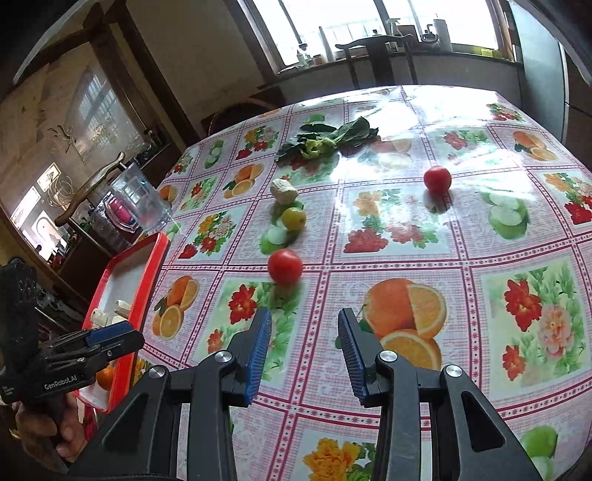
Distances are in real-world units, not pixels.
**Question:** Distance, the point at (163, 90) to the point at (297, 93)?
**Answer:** ~42.7 inches.

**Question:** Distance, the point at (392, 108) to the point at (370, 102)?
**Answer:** ~2.1 inches.

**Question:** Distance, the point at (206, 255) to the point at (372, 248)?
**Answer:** ~8.2 inches.

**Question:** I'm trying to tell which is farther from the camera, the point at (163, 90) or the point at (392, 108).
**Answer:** The point at (163, 90).

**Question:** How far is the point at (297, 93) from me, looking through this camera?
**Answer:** ~51.6 inches.

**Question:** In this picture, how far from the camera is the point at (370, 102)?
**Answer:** ~14.3 inches.

